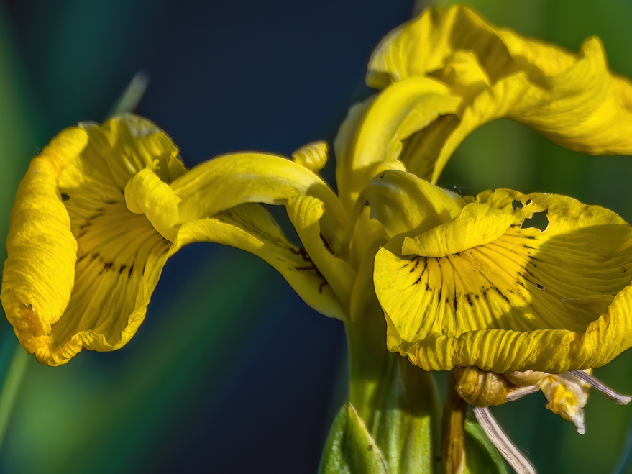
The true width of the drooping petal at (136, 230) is 0.025 meters.
